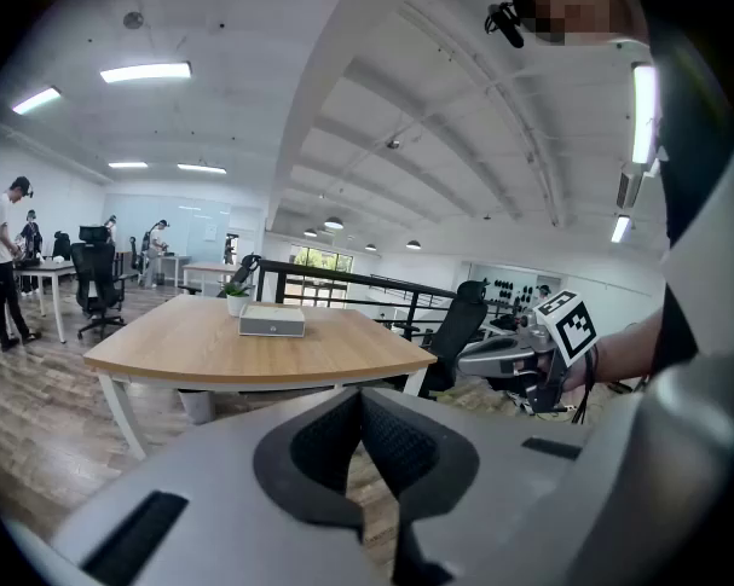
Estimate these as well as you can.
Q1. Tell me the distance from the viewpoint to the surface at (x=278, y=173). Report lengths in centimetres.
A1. Approx. 215.7 cm.

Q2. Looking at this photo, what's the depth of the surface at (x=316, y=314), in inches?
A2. Approx. 42.0 in.

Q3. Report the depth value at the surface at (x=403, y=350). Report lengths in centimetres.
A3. Approx. 77.6 cm.

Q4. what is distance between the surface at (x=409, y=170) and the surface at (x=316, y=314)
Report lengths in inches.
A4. Approx. 175.7 in.

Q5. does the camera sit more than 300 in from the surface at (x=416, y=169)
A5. Nope.

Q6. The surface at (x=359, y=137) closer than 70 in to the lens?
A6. Nope.

